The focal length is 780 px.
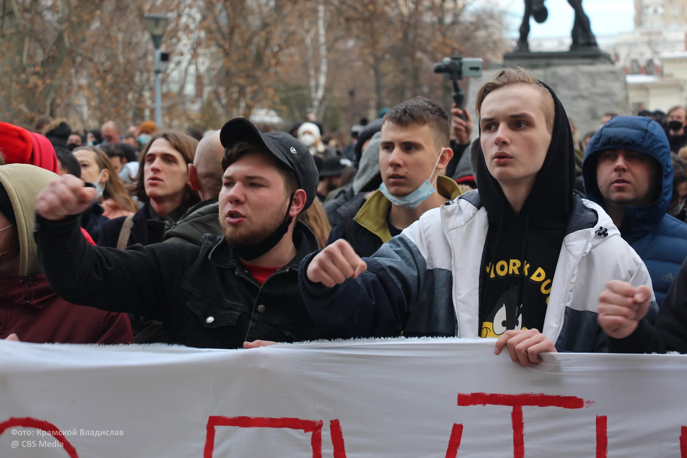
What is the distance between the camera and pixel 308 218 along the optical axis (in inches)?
168

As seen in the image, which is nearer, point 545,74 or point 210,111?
point 545,74

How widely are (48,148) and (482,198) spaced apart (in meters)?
2.18

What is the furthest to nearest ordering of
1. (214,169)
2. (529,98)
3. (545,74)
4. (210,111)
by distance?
1. (210,111)
2. (545,74)
3. (214,169)
4. (529,98)

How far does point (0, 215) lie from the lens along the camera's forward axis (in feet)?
8.60

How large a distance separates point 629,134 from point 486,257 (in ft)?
4.78

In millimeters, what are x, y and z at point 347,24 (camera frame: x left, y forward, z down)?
(-120, 23203, -6106)

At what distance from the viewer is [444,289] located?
2.54 metres

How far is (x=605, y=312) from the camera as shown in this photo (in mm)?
2062

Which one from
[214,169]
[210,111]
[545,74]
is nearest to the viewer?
[214,169]

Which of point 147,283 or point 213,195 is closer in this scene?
point 147,283

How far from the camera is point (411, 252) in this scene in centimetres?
261

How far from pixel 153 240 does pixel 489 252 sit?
2.27 metres

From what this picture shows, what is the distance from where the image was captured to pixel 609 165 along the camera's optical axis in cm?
371

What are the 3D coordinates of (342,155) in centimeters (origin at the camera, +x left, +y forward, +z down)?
(1, 1048, -99)

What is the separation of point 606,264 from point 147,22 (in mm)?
15053

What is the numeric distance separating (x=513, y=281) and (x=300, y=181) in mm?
883

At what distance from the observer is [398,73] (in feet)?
114

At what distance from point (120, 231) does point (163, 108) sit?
68.6ft

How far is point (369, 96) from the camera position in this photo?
46.3 metres

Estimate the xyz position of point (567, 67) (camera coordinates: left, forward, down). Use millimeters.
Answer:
(-3100, 10734, -2236)

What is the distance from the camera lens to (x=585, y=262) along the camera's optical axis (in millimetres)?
2414
